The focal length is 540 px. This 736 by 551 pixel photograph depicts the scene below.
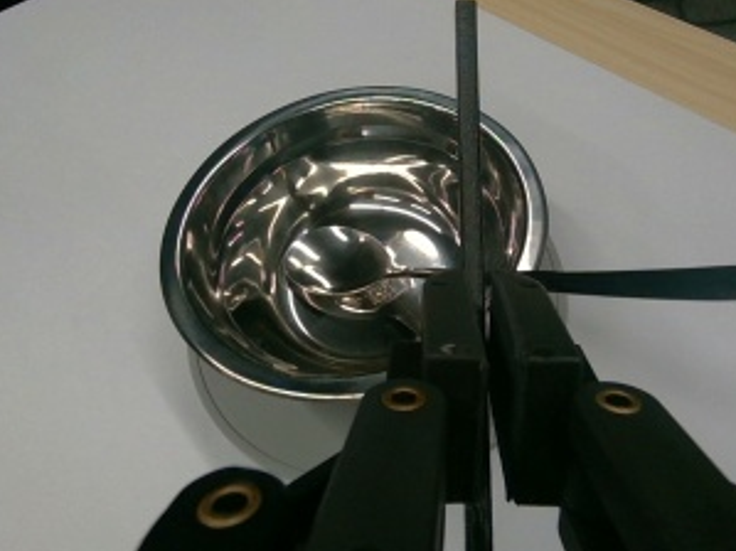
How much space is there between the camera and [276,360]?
0.613 feet

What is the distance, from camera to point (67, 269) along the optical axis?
27.1 cm

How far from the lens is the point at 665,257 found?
220mm

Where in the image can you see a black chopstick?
[468, 136]

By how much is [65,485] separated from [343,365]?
115mm

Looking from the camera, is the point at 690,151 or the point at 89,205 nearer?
the point at 690,151

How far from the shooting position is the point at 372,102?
0.745ft

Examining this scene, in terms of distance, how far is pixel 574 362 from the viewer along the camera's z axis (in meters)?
0.070

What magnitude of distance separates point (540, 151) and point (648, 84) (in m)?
0.108

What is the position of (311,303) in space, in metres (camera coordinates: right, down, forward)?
(-0.022, 0.011, 0.223)

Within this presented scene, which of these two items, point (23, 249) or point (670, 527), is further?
point (23, 249)

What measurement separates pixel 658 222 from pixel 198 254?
195 millimetres

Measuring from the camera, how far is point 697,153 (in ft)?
0.807

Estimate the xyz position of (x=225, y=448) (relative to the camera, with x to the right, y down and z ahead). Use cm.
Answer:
(-5.3, 6.6, 21.0)

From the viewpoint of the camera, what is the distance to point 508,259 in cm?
18.4

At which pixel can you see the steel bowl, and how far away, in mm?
(212, 225), 214 mm

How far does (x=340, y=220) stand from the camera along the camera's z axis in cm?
24.0

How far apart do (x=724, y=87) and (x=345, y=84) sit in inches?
8.87

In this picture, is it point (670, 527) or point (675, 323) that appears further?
point (675, 323)

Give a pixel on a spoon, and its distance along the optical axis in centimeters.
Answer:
(336, 257), 23.2 centimeters
